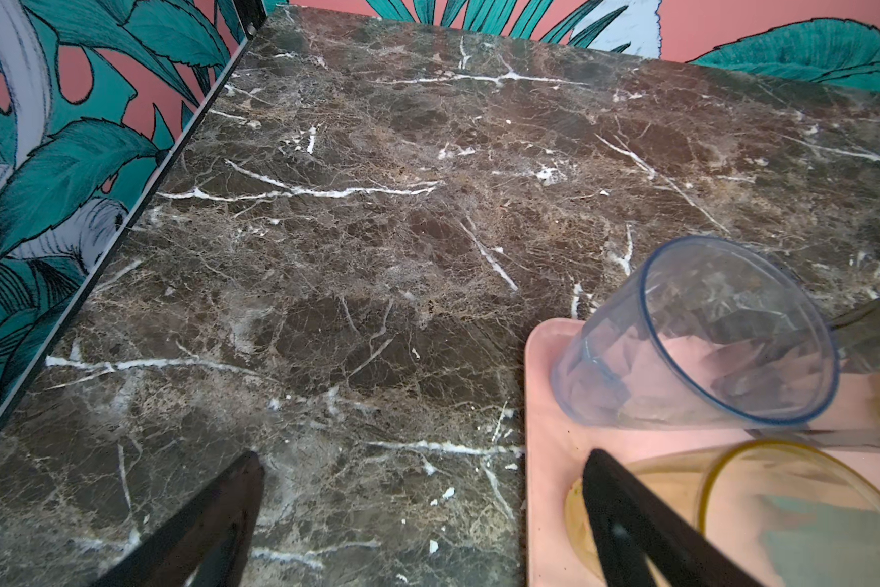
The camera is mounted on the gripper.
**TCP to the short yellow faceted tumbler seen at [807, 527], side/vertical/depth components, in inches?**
right 6.4, down 2.5 and forward 0.8

